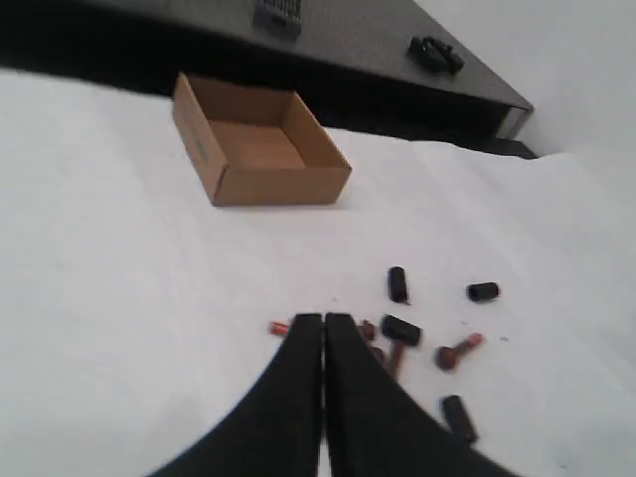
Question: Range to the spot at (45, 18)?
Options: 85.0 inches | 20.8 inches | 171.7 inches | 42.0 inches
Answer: 20.8 inches

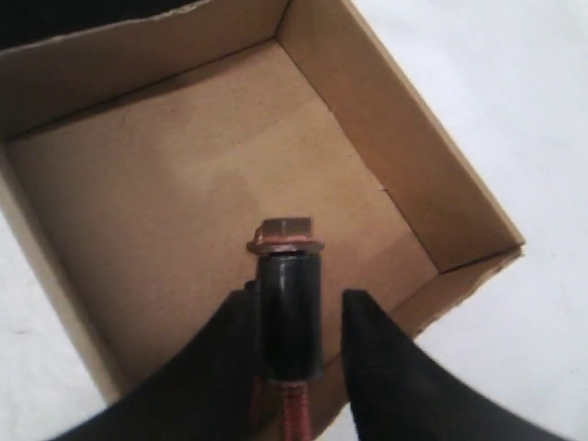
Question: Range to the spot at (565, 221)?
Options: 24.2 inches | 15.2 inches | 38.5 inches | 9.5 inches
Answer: 9.5 inches

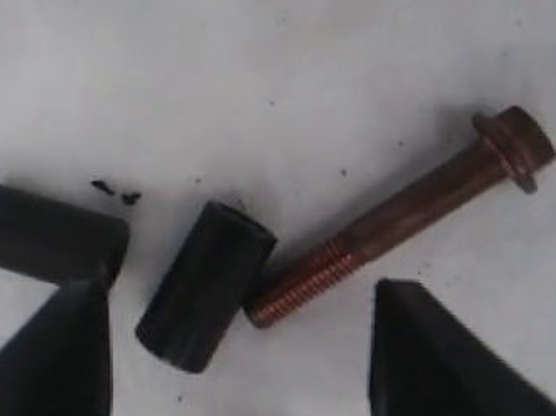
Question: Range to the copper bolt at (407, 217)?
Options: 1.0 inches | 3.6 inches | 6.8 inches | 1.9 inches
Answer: 6.8 inches

